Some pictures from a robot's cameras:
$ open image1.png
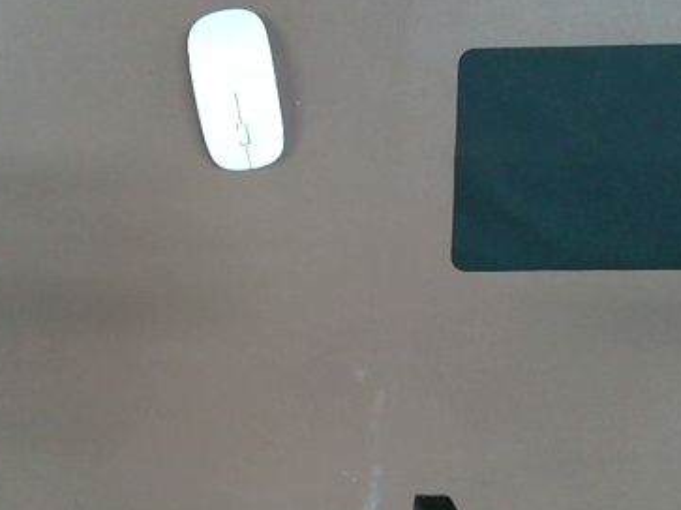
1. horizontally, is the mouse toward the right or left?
Left
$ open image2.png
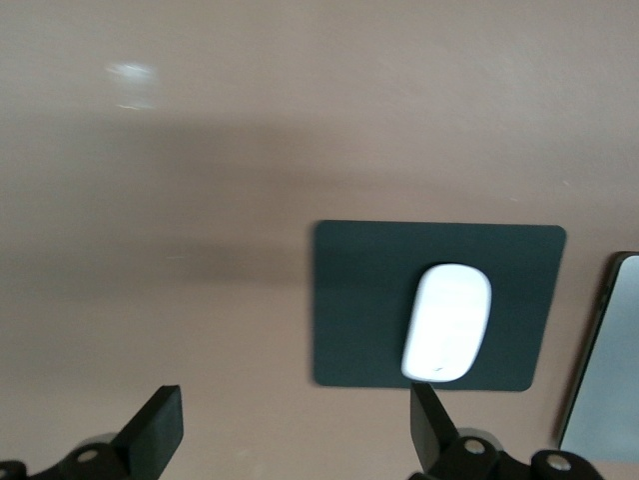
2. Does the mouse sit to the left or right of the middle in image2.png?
Right
